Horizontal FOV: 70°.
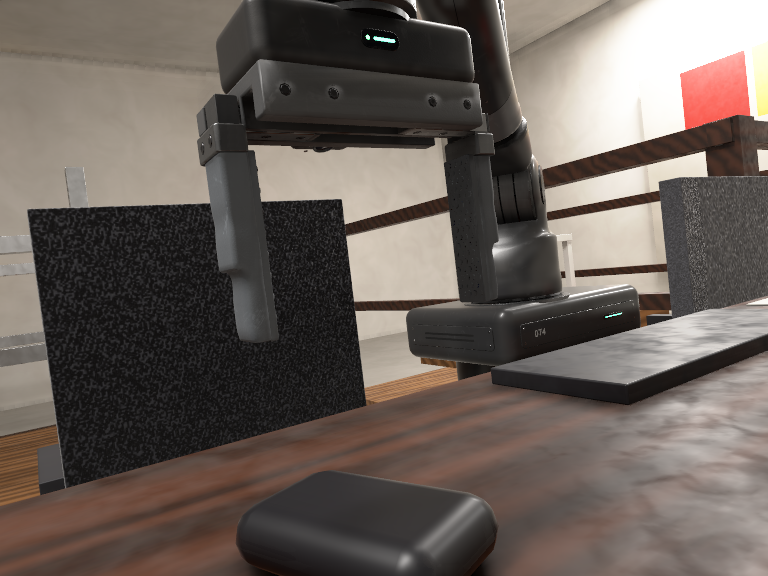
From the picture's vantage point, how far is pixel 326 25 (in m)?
0.216

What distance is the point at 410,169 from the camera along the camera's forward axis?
25.661ft

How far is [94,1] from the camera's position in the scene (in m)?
4.562

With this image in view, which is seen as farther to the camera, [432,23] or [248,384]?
[248,384]

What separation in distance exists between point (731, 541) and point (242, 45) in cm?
29.0

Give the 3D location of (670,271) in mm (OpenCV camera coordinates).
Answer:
(646, -37, 1233)

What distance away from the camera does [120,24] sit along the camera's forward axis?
499.2 centimetres

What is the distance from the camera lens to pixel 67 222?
68.9cm

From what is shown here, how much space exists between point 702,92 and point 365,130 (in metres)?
5.742

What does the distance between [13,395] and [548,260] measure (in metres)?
5.847

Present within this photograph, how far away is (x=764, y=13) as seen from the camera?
4.562 metres

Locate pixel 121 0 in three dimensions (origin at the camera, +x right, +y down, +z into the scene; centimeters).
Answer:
(-220.5, -241.6, 459.5)

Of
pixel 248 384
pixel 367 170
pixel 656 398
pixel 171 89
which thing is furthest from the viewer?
pixel 367 170

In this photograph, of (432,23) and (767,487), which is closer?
(432,23)

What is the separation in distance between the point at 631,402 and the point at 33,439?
3.957 metres

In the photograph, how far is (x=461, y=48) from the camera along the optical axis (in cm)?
25.5

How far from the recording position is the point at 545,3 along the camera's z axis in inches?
219.81

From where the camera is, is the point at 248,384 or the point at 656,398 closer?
the point at 656,398

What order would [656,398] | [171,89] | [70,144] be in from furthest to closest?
[171,89]
[70,144]
[656,398]

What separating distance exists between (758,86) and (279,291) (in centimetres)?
523.4

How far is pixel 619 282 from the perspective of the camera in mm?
5969

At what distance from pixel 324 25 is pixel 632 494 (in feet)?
0.906

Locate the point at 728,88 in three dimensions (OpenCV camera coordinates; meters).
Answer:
(2.989, -1.731, 4.745)
